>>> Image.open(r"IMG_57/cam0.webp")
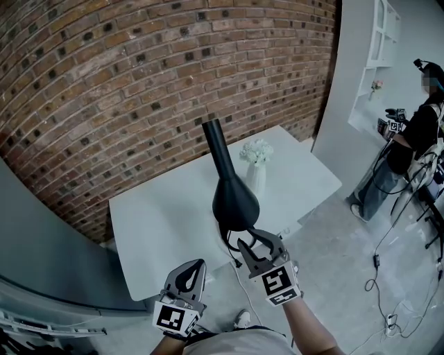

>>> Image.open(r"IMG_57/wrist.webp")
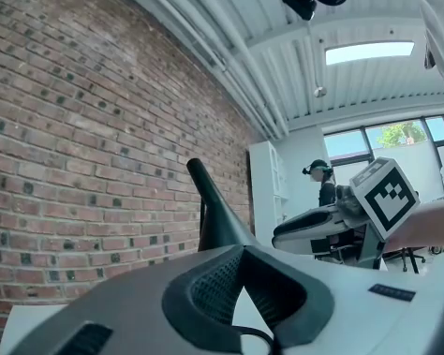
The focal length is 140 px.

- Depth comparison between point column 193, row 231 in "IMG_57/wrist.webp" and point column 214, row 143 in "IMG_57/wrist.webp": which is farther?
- Point column 214, row 143 in "IMG_57/wrist.webp"
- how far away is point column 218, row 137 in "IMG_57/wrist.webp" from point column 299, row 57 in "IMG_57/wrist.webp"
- 1.6 meters
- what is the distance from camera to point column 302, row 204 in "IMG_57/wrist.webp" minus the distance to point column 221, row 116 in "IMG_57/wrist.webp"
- 0.9 meters
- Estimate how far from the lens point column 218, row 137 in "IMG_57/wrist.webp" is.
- 1.3 meters
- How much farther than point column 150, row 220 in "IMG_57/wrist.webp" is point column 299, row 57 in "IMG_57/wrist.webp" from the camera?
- 0.7 meters
